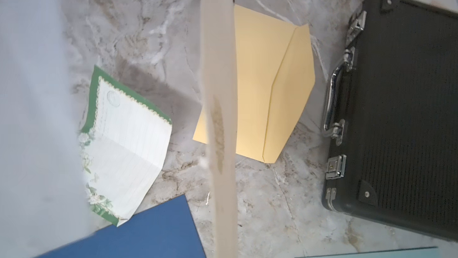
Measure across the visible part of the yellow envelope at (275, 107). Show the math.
Actual size ≈ 21.8 cm
Endpoints: (274, 18), (276, 160)
Size in the image = √((276 - 274)² + (160 - 18)²) = 142 px
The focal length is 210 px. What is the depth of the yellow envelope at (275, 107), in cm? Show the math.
Depth = focal length · actual size / size in the image = 210 · 21.8 / 142 = 32.2 cm
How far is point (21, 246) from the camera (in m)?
0.273
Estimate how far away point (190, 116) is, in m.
0.314
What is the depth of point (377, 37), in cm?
28.3
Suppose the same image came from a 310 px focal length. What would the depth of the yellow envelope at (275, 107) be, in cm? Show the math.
Depth = focal length · actual size / size in the image = 310 · 21.8 / 142 = 47.6 cm
